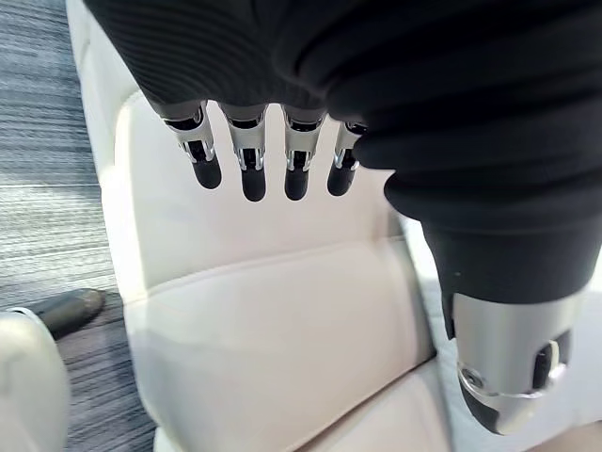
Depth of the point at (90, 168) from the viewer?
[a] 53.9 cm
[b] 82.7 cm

[a]

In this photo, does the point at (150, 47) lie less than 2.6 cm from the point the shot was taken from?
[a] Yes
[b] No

[b]

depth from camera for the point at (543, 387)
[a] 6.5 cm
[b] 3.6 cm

[a]

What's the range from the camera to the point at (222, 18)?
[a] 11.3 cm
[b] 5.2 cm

[b]

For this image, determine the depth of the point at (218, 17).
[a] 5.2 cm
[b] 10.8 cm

[a]

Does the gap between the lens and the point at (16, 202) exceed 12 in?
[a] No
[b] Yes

[b]

